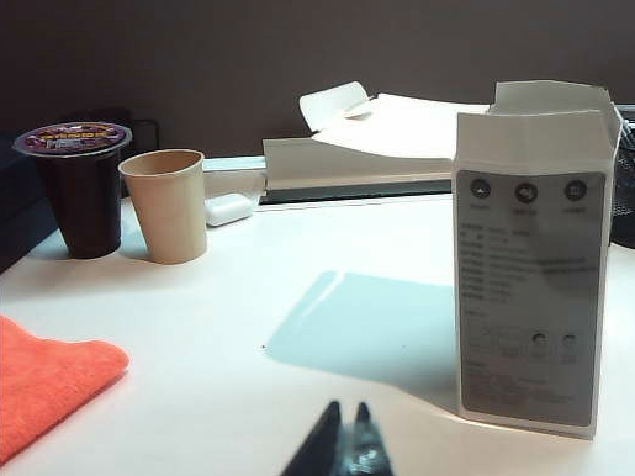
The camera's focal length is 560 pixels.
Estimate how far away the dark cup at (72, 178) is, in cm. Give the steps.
Actual span ≈ 12.9 cm
Opposite edges: (72, 123), (72, 257)
Span in pixels = 257 - 123 = 134 px
Depth = focal length × actual span / span in pixels = 560 × 12.9 / 134 = 53.9 cm
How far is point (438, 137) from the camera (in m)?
0.32
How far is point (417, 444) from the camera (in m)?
0.33
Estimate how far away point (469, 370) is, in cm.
32.7
